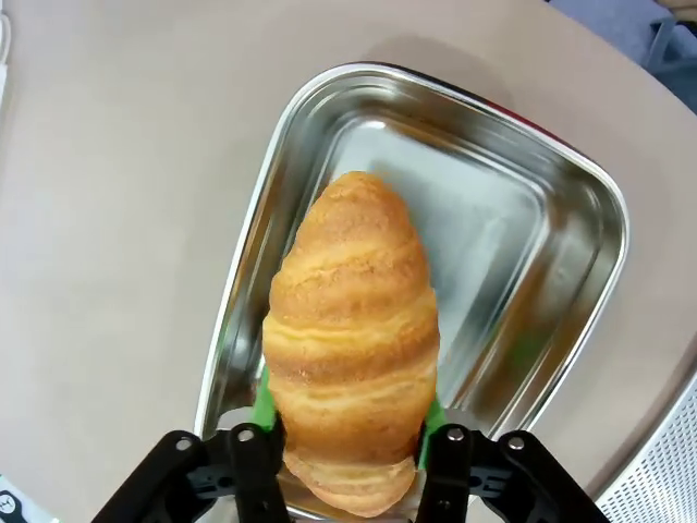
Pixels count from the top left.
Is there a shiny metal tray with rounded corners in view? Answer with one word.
Yes

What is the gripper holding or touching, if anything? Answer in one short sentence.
The gripper is holding a golden-brown, croissant-like bread roll.

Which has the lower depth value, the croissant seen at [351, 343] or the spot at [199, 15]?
the croissant seen at [351, 343]

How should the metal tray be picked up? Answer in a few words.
By the rim, keeping it level

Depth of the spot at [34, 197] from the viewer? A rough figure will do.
8 inches

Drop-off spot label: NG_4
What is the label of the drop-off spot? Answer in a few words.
NG_4

